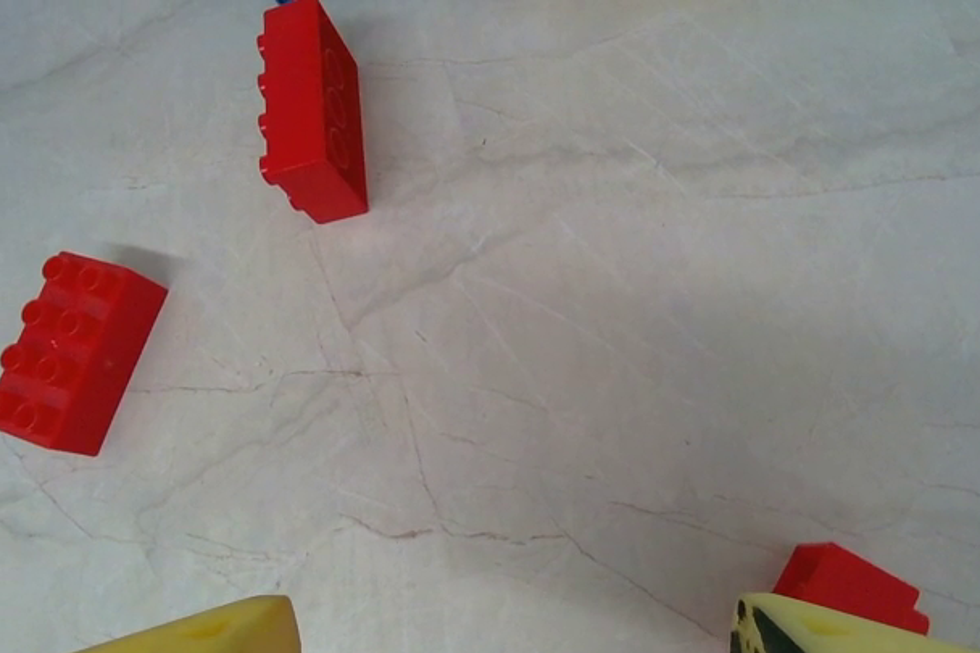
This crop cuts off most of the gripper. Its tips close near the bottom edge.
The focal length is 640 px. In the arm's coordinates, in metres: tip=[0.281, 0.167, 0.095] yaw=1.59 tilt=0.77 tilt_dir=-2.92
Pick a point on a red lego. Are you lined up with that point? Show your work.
Red lego: pixel (68, 366)
Going straight down, the gripper lands at: (571, 605)
Error right in the image ≈ -0.159 m
Error up in the image ≈ 0.073 m
Image right, in the arm's axes = (cos(yaw), sin(yaw)) = (cos(1.59), sin(1.59)) = (-0.019, 1.000)
Image up, in the arm's axes = (-sin(yaw), cos(yaw)) = (-1.000, -0.019)
Move = error right * image right + error up * image up = -0.159 * (-0.019, 1.000) + 0.073 * (-1.000, -0.019) = (-0.070, -0.160) m
Goal = tip + move = (0.281, 0.167) + (-0.070, -0.160) = (0.211, 0.007) m
Length of the move = sqrt((-0.070)^2 + (-0.160)^2) = 0.175 m
Lined up (within 0.02 m)? 0.175 >= 0.02, so no
